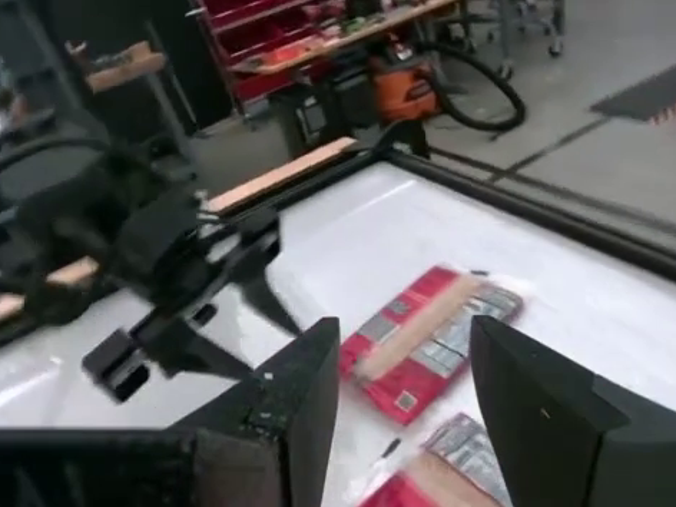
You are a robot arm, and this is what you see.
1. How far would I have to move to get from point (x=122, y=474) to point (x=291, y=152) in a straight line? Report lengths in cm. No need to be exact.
296 centimeters.
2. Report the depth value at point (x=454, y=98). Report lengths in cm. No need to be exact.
324 centimeters.
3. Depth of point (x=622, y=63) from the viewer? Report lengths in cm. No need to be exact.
296 centimeters.
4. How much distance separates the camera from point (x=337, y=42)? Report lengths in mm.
2762 millimeters.
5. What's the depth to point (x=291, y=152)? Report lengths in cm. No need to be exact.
291 centimeters.
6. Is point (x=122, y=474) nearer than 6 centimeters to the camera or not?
Yes.
